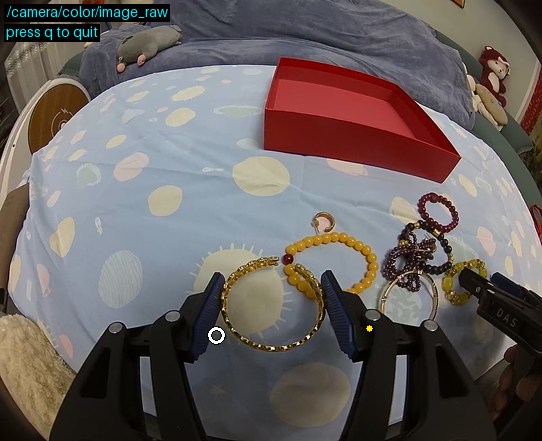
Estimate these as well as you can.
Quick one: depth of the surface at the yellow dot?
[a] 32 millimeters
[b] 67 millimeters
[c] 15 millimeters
b
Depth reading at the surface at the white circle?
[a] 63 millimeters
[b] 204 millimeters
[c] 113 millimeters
c
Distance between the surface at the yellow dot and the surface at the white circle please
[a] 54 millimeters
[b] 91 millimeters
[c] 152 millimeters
b
